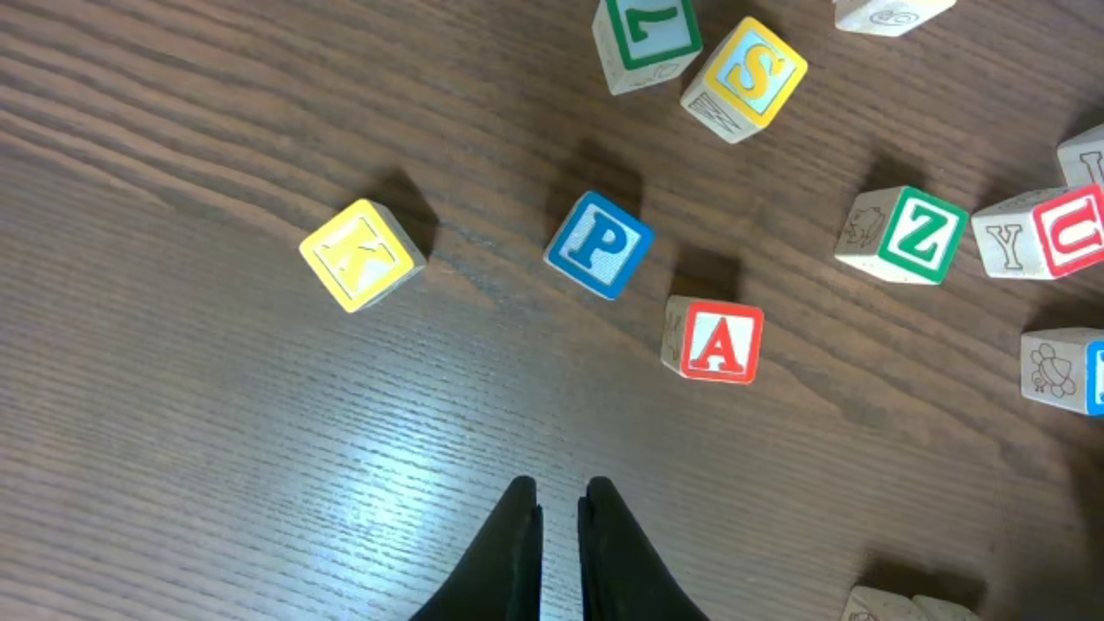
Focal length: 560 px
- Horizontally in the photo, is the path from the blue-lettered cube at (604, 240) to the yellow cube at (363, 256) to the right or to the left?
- left
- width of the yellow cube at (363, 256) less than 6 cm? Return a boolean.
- true
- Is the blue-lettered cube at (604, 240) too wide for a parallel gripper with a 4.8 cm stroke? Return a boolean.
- false
